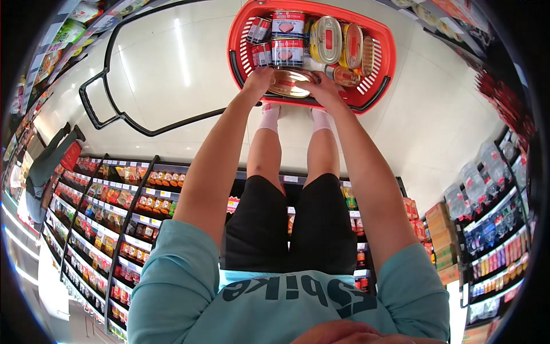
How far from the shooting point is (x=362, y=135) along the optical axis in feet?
1.066

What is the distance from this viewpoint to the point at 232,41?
0.362 metres

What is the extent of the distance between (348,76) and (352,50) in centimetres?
12.2

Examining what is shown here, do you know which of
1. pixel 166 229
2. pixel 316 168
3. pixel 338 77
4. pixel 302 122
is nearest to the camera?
pixel 166 229

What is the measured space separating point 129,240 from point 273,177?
3.820 ft

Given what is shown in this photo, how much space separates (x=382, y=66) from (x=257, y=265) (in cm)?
68.4

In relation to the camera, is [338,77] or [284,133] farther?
[284,133]

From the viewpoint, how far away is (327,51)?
0.360 m

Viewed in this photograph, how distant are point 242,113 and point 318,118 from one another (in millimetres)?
493

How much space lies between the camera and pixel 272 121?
2.404 feet

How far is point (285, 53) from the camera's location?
16.33 inches

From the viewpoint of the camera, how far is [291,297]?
18.8 centimetres

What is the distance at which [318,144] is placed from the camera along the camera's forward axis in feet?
2.151

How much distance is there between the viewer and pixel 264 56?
44.1cm

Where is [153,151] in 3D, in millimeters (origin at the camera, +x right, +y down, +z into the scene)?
(-1022, -215, 1247)

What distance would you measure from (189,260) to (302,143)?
933 mm

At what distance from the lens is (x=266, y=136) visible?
669mm

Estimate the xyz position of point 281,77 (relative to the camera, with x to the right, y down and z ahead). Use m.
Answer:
(0.026, -0.272, 0.430)

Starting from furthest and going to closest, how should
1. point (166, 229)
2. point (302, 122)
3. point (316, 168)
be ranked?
point (302, 122), point (316, 168), point (166, 229)

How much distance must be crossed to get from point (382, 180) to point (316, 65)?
39.3 centimetres

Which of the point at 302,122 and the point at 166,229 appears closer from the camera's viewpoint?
the point at 166,229

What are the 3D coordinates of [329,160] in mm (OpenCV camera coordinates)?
(202, -56, 597)

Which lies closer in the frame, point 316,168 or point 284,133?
point 316,168
